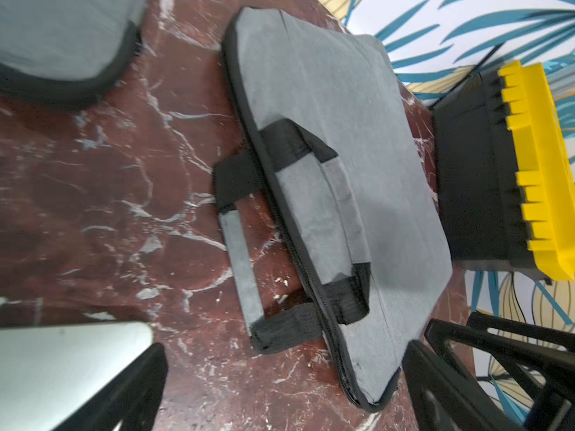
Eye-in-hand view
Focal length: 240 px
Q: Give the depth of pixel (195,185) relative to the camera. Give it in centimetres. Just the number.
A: 20.2
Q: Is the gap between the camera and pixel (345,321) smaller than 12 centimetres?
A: No
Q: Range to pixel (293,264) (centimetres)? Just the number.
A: 25.2
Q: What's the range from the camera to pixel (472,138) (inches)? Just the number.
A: 18.9
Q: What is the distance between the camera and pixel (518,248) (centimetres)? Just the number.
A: 37.9
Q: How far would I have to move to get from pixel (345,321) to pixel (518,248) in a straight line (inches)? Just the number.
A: 13.6
